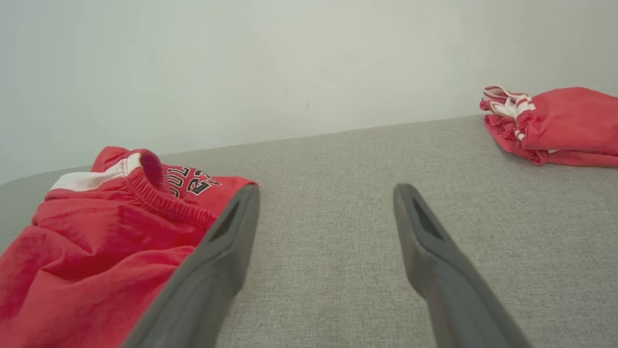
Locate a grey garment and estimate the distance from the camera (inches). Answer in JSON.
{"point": null, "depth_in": null}

